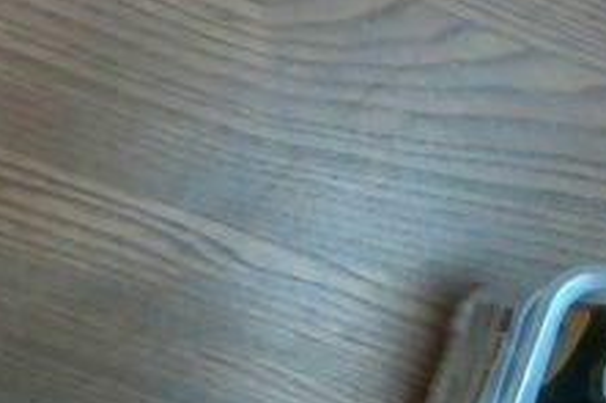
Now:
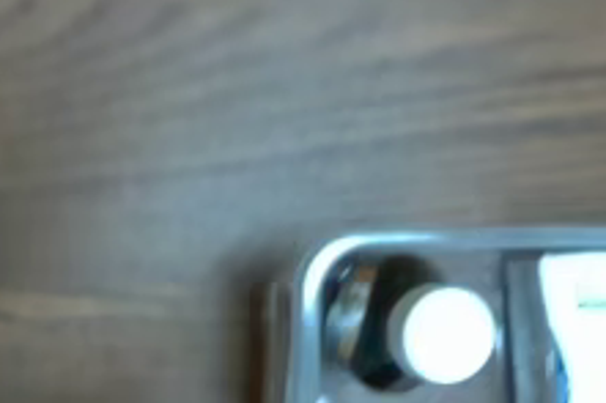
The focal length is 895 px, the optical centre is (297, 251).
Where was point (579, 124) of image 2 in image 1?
out of view
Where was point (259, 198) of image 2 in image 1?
[481, 218]
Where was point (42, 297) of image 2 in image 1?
[268, 245]
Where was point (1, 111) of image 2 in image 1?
[285, 69]
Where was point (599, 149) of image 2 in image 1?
out of view
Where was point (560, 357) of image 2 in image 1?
out of view
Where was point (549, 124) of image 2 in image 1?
out of view
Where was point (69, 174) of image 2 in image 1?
[326, 143]
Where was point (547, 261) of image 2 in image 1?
out of view
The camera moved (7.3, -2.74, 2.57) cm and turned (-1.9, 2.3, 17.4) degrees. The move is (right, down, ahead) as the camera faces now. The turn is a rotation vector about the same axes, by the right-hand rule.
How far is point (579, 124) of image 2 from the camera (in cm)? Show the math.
In image 1: out of view, so can't triangulate
Depth: about 41.0 cm
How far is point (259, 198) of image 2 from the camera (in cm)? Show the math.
In image 1: (481, 218)
Lens distortion: small
With the camera's turn undone = (481, 218) rotated by (1.9, -2.3, -17.4) degrees = (422, 141)
Disparity in x = 422 - 259 = 163 px
Pixels from centre = 422 - 297 = 125 px
Depth = (focal length * move right - pixels from centre * move ahead) / disparity = (895 * 7.3 - 125 * 2.57) / 163 = (6533.5 - 321.25) / 163 = 6212.25 / 163 = 38.1 cm
